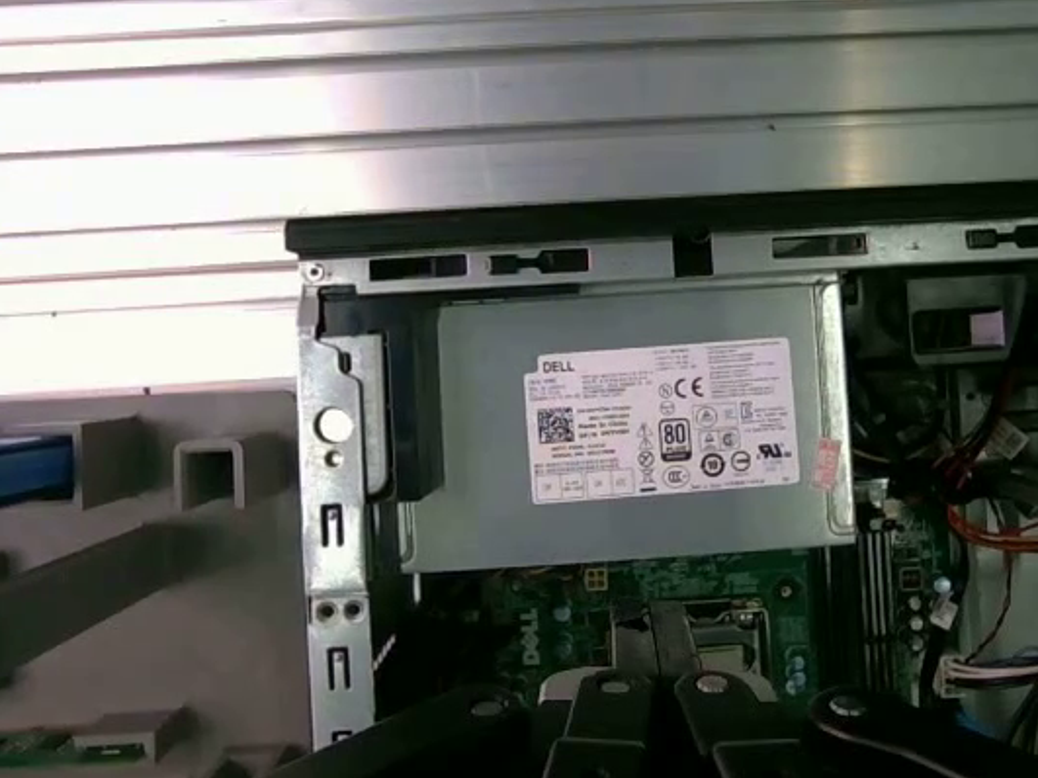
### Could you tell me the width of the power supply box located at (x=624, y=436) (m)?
0.076

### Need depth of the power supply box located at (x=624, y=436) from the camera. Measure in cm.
22.2

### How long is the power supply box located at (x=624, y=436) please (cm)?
11.6

